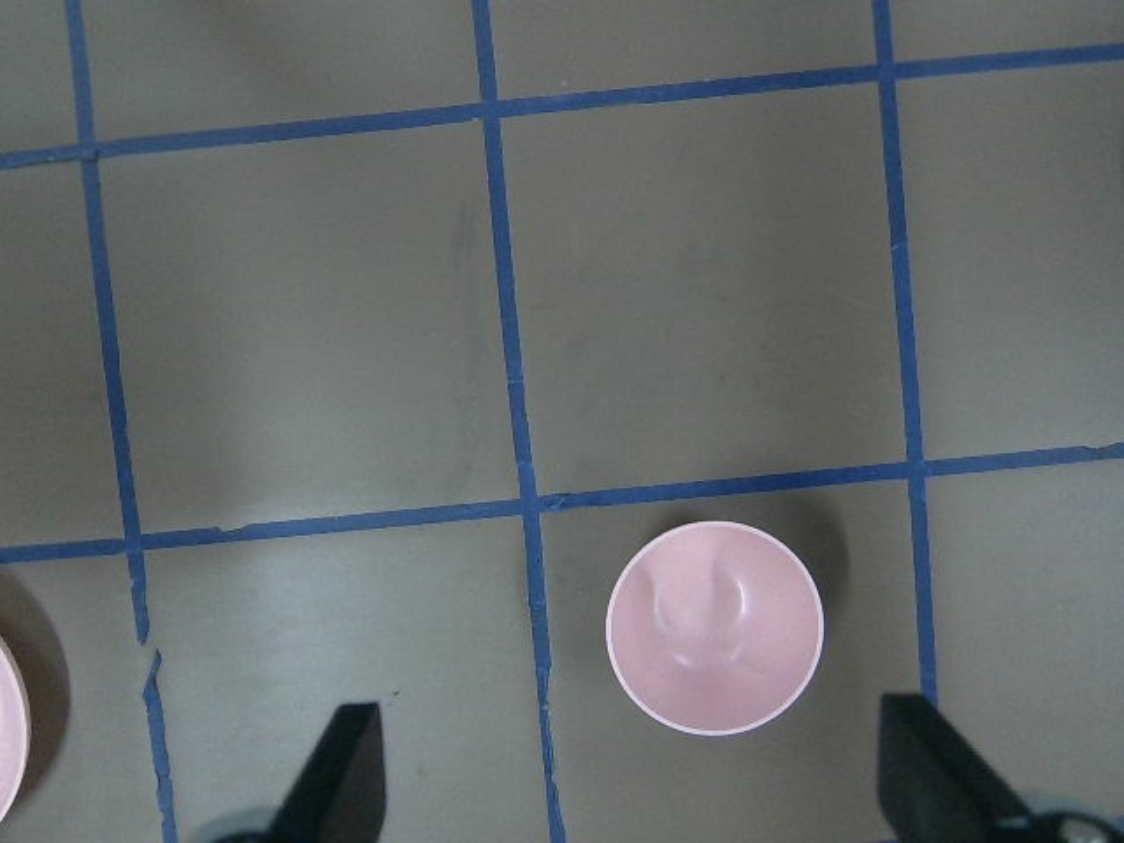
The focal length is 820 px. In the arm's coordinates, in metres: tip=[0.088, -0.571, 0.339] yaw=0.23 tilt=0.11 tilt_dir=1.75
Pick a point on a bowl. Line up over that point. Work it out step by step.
Bowl: pixel (715, 610)
Where the gripper would land: (588, 520)
Offset right in the image ≈ 0.077 m
Offset up in the image ≈ -0.055 m
Image right, in the arm's axes = (cos(yaw), sin(yaw)) = (cos(0.23), sin(0.23)) = (0.974, 0.228)
Image up, in the arm's axes = (-sin(yaw), cos(yaw)) = (-0.228, 0.974)
Move = offset right × image right + offset up × image up = 0.077 × (0.974, 0.228) + (-0.055) × (-0.228, 0.974) = (0.088, -0.036) m
Goal = tip + move = (0.088, -0.571) + (0.088, -0.036) = (0.176, -0.607) m
Length of the move = √(0.088² + (-0.036)²) = 0.095 m
Lined up before the move (within 0.02 m)? 0.095 ≥ 0.02, so no
